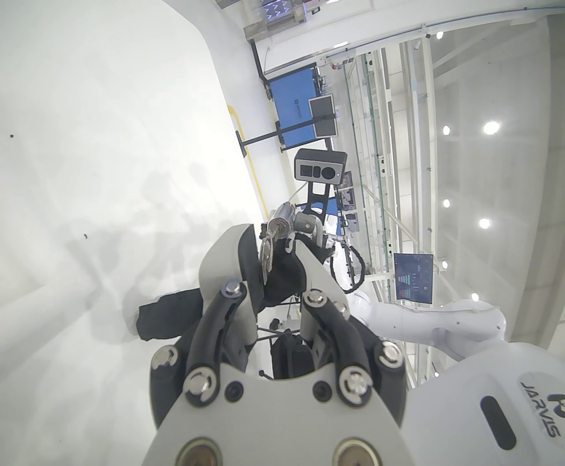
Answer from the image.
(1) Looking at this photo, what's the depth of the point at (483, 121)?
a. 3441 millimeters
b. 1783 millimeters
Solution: a.
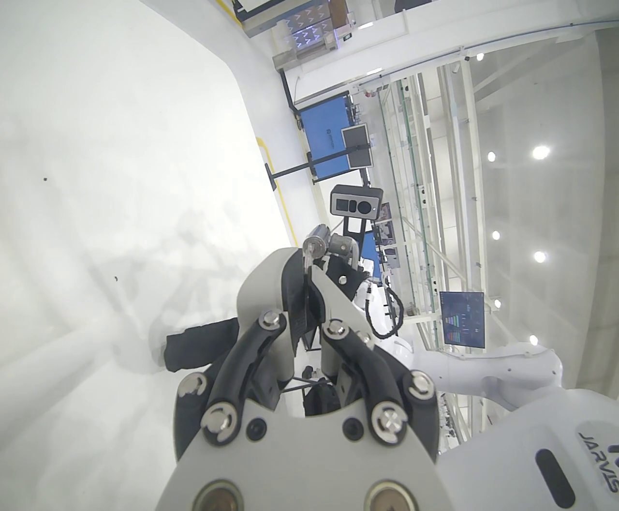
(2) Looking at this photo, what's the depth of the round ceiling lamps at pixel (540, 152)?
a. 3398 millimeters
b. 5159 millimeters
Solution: a.
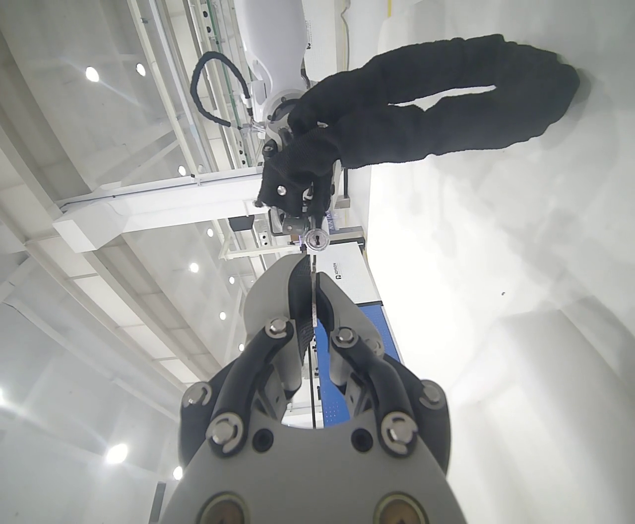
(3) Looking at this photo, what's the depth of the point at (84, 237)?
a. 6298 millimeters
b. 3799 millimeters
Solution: b.
